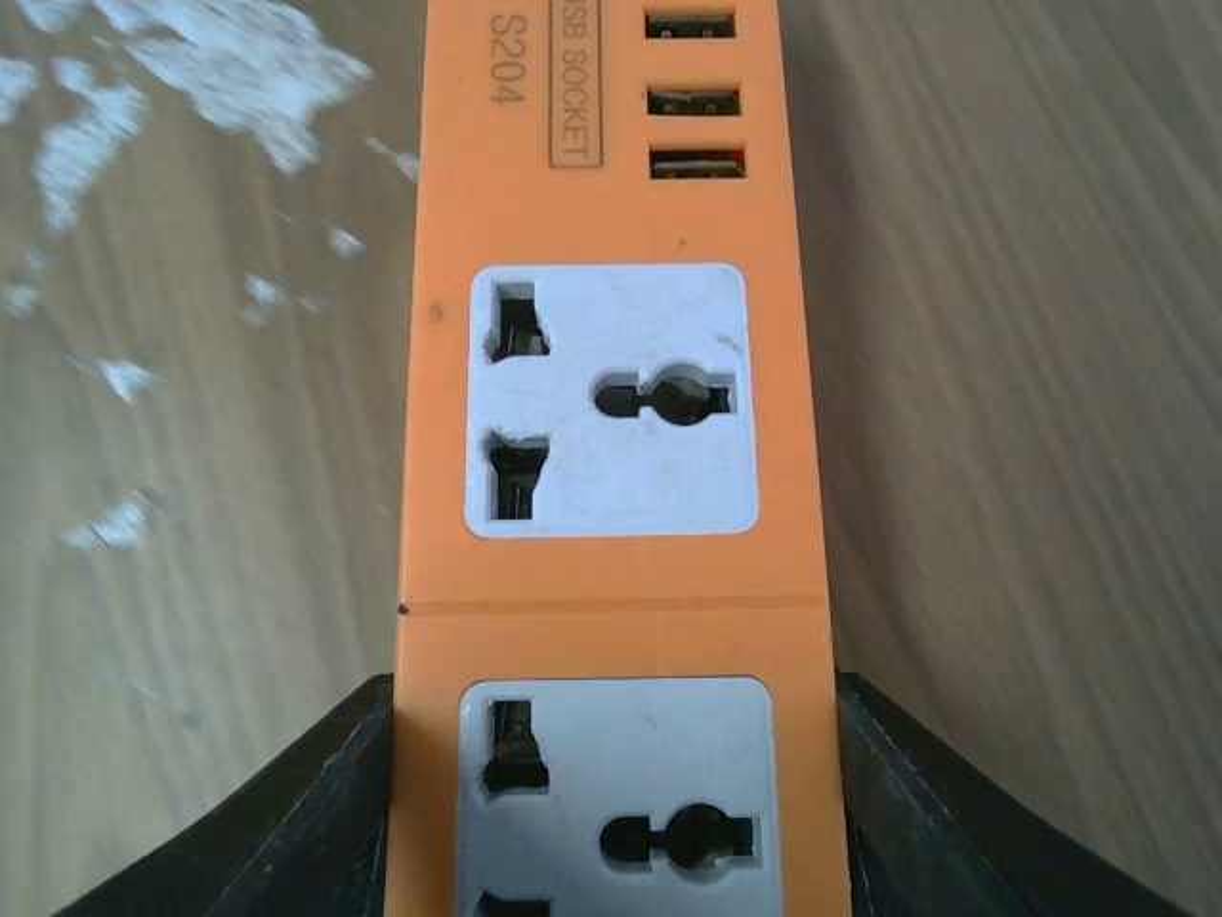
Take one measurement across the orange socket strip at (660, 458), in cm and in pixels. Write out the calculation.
True size ≈ 4.7 cm
Opposite edges: (407, 458), (816, 458)
Size in the image = 816 - 407 = 409 px
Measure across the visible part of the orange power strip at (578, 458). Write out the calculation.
True size ≈ 4.7 cm
Opposite edges: (407, 458), (816, 458)
Size in the image = 816 - 407 = 409 px
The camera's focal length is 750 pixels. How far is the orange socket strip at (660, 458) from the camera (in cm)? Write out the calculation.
Depth = focal length · true size / size in the image = 750 · 4.7 / 409 = 8.6 cm
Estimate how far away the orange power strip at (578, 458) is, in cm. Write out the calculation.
Depth = focal length · true size / size in the image = 750 · 4.7 / 409 = 8.6 cm
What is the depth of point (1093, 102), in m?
0.135
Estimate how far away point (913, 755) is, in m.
0.069
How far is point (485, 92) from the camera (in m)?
0.097
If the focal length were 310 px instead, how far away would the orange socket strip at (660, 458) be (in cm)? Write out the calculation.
Depth = focal length · true size / size in the image = 310 · 4.7 / 409 = 3.6 cm
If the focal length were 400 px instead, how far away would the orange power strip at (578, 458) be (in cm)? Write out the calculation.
Depth = focal length · true size / size in the image = 400 · 4.7 / 409 = 4.6 cm
